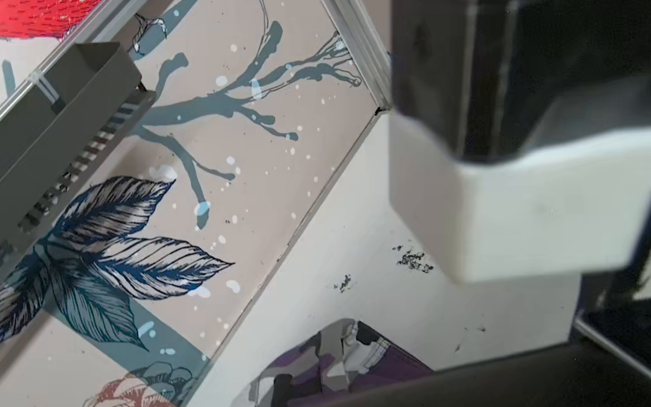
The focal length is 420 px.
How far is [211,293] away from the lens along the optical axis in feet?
2.13

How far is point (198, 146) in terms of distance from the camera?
0.63 m

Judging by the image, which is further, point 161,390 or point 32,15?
point 161,390

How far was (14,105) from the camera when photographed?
16.03 inches

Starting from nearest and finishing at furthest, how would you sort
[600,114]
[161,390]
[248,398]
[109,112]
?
[600,114] → [109,112] → [248,398] → [161,390]

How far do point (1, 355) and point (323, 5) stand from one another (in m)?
0.72

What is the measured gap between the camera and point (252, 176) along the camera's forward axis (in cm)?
70.3

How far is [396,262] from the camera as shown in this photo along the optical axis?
568 mm

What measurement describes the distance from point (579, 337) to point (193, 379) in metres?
0.61

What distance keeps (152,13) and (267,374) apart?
47.9cm

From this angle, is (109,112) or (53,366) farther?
(53,366)

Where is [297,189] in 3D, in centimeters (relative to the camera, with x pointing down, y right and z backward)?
(-2.1, -5.6, -76.8)

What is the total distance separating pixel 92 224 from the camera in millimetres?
522

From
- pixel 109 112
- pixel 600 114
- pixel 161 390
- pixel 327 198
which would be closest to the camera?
pixel 600 114

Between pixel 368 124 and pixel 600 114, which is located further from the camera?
pixel 368 124

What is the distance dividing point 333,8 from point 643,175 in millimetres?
792

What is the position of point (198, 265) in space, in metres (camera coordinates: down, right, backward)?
(0.091, -0.203, -0.636)

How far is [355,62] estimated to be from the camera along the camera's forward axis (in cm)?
84.8

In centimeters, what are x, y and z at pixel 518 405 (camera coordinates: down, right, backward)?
(4.3, 4.2, -10.2)

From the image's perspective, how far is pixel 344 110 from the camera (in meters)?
0.84

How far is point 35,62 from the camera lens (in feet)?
1.55

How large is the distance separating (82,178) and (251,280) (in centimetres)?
38.2

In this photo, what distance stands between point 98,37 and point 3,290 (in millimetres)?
318
